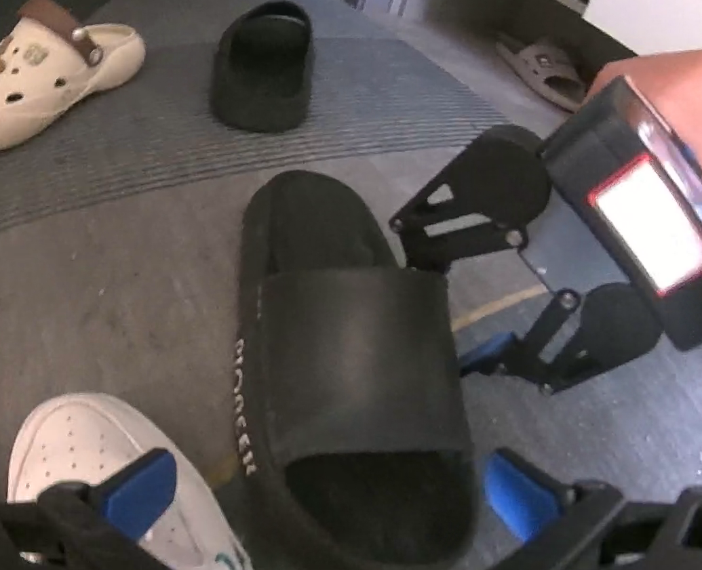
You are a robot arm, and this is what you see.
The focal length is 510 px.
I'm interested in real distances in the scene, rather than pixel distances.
- What's the straight distance from the spot at column 563, row 379 over to the spot at column 36, row 213? Answer in a sentence.
- The spot at column 563, row 379 and the spot at column 36, row 213 sit about 0.377 meters from each other.
- From the camera, how far is the spot at column 138, row 27? Answer in a sentence.
- From the viewpoint of this photo, the spot at column 138, row 27 is 0.606 meters away.
- Report the depth difference of the spot at column 36, row 213 with respect to the spot at column 563, row 379. Answer in a sentence.
- The additional distance from the camera to the spot at column 36, row 213, beyond the spot at column 563, row 379, is 0.106 meters.
- What's the depth of the spot at column 587, row 139 in this frame? Answer in a sentence.
- The depth of the spot at column 587, row 139 is 0.139 meters.
- Which of the spot at column 692, row 375 and the spot at column 189, row 35 is at the greater distance from the camera? Answer in a sentence.
- Out of the spot at column 692, row 375 and the spot at column 189, row 35, the one further from the camera is the spot at column 189, row 35.
